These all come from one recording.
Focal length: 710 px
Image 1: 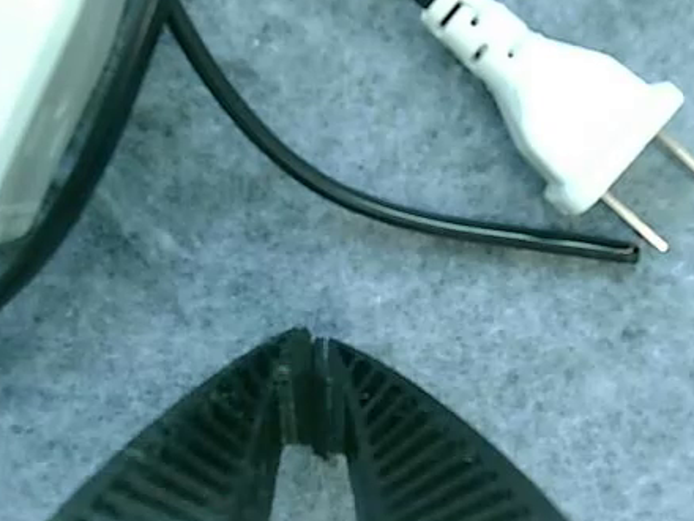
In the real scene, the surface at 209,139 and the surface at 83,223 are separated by 1.1 inches, point to point.
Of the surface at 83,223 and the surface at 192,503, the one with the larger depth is the surface at 83,223.
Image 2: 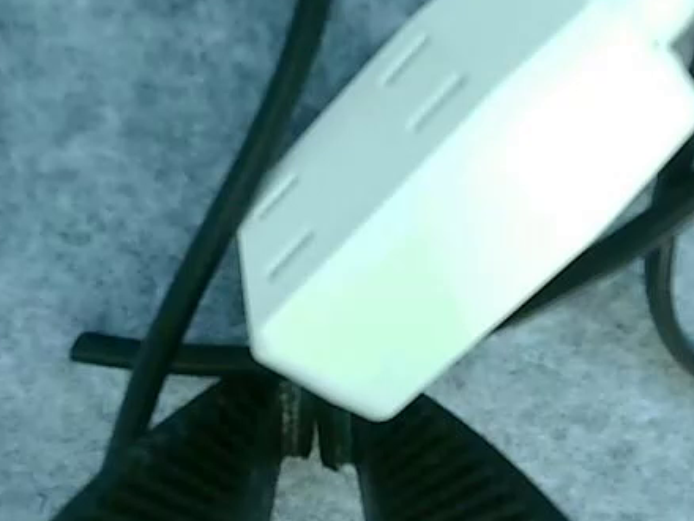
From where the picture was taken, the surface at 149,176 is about 4.2 inches away.
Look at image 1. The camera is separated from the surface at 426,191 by 5.1 inches.
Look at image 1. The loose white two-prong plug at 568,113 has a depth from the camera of 4.6 inches.
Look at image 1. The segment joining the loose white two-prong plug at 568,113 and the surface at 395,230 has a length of 1.5 inches.
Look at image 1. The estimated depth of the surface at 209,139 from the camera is 5.2 inches.
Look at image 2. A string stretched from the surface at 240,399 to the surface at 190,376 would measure 0.8 inches.
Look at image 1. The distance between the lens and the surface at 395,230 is 5.1 inches.
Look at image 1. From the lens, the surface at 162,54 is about 5.1 inches away.
